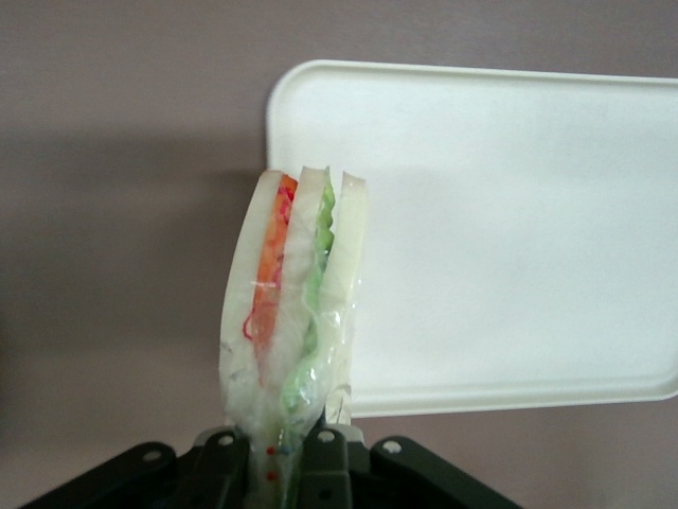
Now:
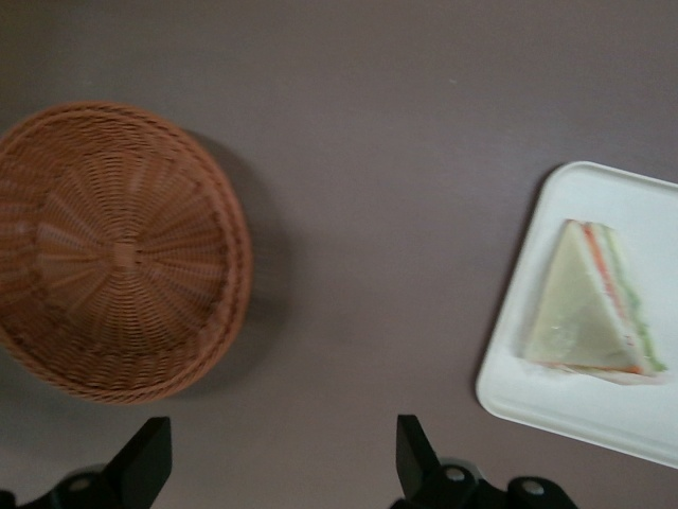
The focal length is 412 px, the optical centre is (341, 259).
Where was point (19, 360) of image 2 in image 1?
out of view
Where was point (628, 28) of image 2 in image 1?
out of view
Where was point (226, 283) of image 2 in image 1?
out of view
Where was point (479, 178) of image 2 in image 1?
[179, 122]
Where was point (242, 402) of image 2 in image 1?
out of view
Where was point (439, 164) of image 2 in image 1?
[111, 116]
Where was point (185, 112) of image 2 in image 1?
out of view
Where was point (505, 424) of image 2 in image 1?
hidden
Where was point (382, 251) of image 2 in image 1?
[87, 262]
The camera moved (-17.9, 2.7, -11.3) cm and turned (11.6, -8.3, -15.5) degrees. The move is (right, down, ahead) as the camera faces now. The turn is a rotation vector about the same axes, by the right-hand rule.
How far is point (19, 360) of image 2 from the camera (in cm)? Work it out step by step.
Same point in image 1: out of view, so can't triangulate
Depth: about 41.6 cm
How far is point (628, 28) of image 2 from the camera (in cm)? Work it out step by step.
Same point in image 1: out of view, so can't triangulate
Depth: about 37.1 cm
